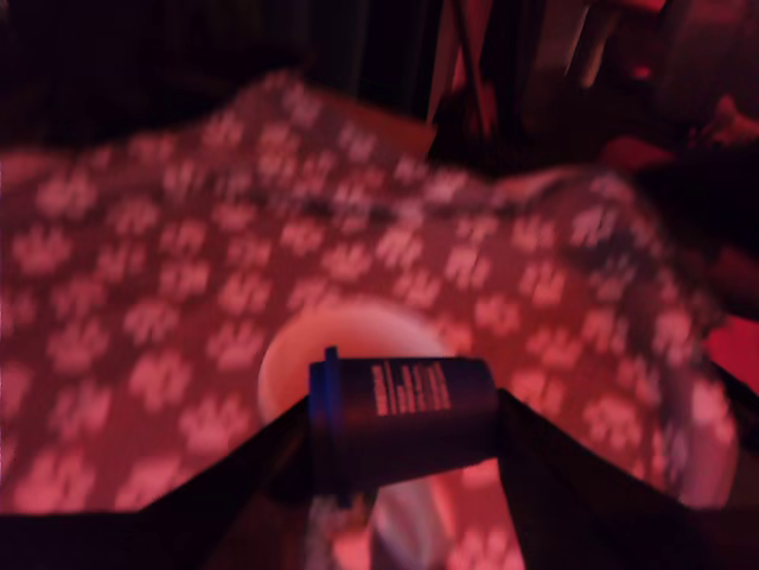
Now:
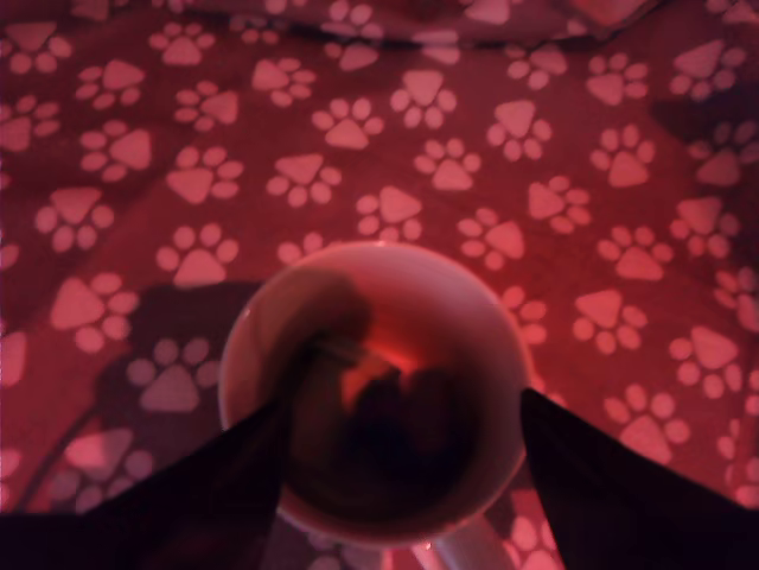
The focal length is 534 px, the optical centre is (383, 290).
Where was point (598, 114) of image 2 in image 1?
[521, 258]
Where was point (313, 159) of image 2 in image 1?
[320, 287]
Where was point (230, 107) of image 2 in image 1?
[263, 256]
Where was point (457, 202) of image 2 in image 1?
[422, 314]
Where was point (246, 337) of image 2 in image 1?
[274, 358]
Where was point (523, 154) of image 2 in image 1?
[470, 284]
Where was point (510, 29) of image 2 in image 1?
[456, 204]
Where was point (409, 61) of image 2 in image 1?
[389, 227]
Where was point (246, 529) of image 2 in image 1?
on the gripper
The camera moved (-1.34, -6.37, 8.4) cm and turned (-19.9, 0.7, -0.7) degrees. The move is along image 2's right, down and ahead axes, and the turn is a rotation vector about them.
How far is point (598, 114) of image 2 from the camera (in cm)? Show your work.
Same point in image 1: (521, 258)
Lens distortion: small
With the camera's turn undone = (521, 258) rotated by (19.9, -0.7, 0.7) degrees = (527, 62)
Disparity in x = 527 - 598 = -71 px
Pixels from centre = 527 - 383 = 144 px
Depth = (focal length * move right - pixels from centre * move ahead) / disparity = (534 * (-1.34) - 144 * 8.4) / (-71) = (-715.56 - 1209.6) / (-71) = -1925.16 / (-71) = 27.1 cm
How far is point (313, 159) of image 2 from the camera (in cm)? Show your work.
Same point in image 1: (320, 287)
Lens distortion: small
With the camera's turn undone = (320, 287) rotated by (19.9, -0.7, 0.7) degrees = (310, 92)
Disparity in y = 92 - 159 = -67 px
Pixels from centre = 92 - 290 = -198 px
Depth = (focal length * move down - pixels from centre * move ahead) / disparity = (534 * (-6.37) - (-198) * 8.4) / (-67) = (-3401.58 - (-1663.2)) / (-67) = -1738.38 / (-67) = 25.9 cm
